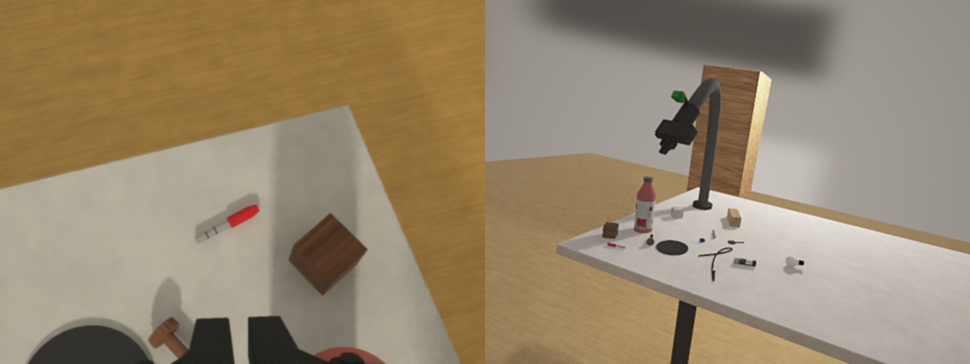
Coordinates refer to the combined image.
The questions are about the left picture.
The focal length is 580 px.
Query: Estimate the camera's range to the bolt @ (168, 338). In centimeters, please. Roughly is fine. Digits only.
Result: 41
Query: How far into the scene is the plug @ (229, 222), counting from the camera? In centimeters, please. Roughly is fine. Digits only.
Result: 45
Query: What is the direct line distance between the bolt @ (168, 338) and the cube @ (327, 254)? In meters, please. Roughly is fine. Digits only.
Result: 0.13
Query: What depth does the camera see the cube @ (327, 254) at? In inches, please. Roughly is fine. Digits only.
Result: 16
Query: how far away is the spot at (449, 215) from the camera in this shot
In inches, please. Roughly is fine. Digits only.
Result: 56
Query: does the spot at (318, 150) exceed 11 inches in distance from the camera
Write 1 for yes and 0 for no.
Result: 1
